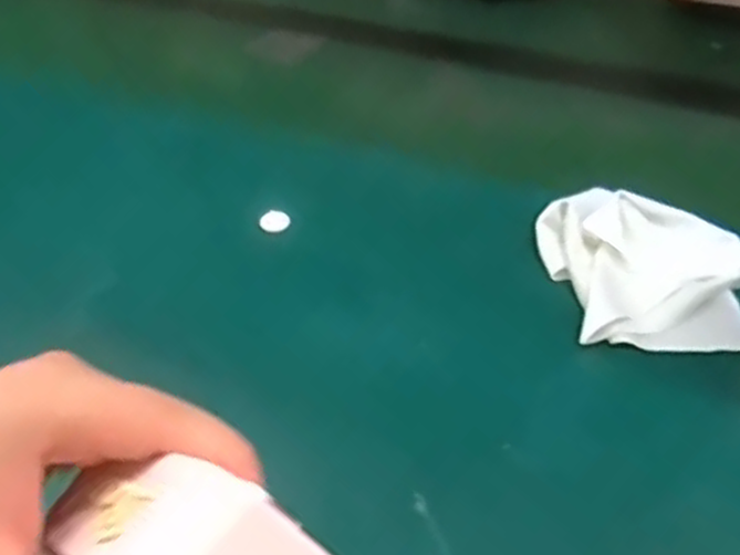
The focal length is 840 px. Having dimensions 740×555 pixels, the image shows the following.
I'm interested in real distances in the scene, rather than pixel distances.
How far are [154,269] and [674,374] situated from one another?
0.328m

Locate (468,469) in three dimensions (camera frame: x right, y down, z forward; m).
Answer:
(0.053, 0.103, 0.450)

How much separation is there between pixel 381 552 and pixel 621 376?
165mm

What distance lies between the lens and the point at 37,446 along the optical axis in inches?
10.06

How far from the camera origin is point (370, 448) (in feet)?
1.534

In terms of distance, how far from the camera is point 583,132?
71.2 centimetres

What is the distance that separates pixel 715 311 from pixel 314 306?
9.64 inches

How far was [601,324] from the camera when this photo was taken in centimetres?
49.1

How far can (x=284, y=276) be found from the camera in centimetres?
54.7

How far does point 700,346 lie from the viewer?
0.491m

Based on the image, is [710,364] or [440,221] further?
[440,221]

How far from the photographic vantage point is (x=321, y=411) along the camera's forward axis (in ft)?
1.580

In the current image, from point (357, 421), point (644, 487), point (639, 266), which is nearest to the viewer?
point (644, 487)

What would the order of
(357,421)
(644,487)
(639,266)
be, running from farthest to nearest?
(639,266)
(357,421)
(644,487)

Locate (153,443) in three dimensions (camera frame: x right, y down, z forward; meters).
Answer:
(-0.067, 0.051, 0.257)

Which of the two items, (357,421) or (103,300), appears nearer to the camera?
(357,421)

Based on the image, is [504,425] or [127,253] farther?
[127,253]

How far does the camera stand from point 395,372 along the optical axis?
0.491 m

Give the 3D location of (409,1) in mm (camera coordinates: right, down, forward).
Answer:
(42, -288, 876)

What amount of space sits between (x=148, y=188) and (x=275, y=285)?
0.138 metres

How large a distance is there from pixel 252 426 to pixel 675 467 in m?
0.232

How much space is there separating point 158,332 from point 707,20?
0.640 meters

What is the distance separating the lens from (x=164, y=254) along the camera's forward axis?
1.831ft
